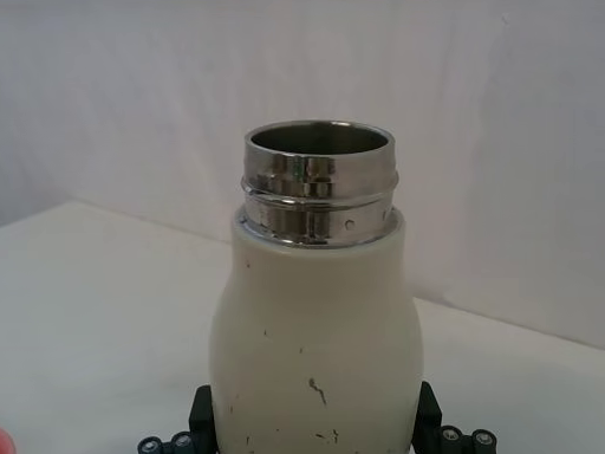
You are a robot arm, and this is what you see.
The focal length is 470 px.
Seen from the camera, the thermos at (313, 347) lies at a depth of 4.7 inches.
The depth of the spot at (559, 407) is 12.8 inches.
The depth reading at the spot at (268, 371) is 4.8 inches.
